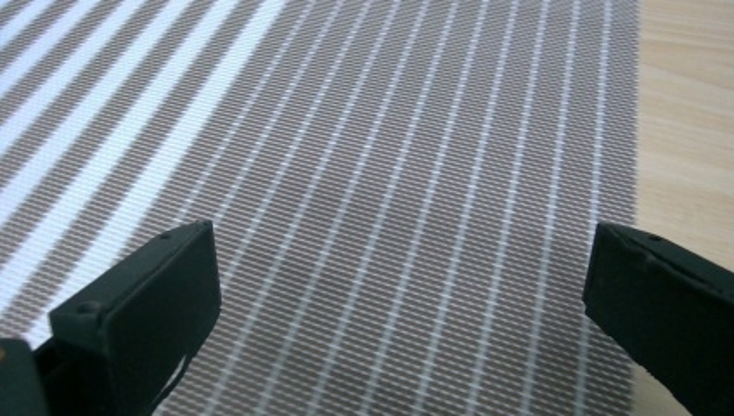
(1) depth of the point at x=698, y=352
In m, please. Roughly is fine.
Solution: 0.06 meters
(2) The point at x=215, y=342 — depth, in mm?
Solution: 106 millimeters
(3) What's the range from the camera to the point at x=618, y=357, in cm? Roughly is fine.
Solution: 10 centimeters
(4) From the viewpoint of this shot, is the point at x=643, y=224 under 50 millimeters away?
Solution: No
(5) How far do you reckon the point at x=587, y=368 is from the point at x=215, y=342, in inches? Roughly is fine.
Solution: 4 inches
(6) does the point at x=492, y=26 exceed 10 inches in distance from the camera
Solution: No
